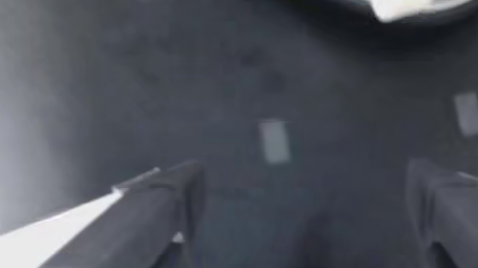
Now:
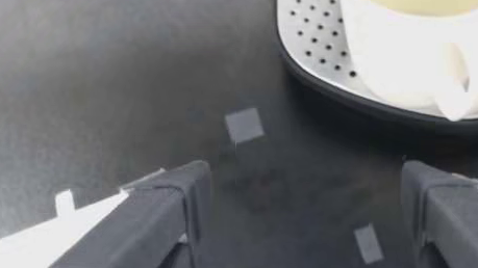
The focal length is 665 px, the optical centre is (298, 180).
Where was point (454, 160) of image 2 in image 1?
[392, 52]
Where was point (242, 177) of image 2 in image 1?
[140, 39]
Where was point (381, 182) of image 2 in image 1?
[302, 67]
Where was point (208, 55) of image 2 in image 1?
out of view
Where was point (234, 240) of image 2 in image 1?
[123, 115]
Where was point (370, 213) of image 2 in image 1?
[283, 103]
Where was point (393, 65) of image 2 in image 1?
out of view
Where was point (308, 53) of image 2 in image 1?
out of view
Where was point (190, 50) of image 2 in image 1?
out of view
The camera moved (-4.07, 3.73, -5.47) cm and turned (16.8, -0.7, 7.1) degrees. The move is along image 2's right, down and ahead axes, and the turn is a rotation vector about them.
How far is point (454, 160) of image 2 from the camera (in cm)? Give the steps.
Same point in image 1: (392, 52)
Lens distortion: small
Without the rotation = (392, 52) rotated by (-16.8, 0.7, -7.1) degrees = (395, 237)
Shift in y = 237 - 160 = 77 px
Pixels from centre = 237 - 180 = 57 px
Depth = (focal length * move down - pixels from centre * move ahead) / shift = (665 * 3.73 - 57 * (-5.47)) / 77 = (2480.45 - (-311.79)) / 77 = 2792.24 / 77 = 36.3 cm
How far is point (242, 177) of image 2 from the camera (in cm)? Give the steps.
Same point in image 1: (140, 39)
Lens distortion: small
Without the rotation = (140, 39) rotated by (-16.8, 0.7, -7.1) degrees = (147, 256)
Shift in x = 147 - 242 = -95 px
Pixels from centre = 147 - 298 = -151 px
Depth = (focal length * move right - pixels from centre * move ahead) / shift = (665 * (-4.07) - (-151) * (-5.47)) / (-95) = (-2706.55 - 825.97) / (-95) = -3532.52 / (-95) = 37.2 cm
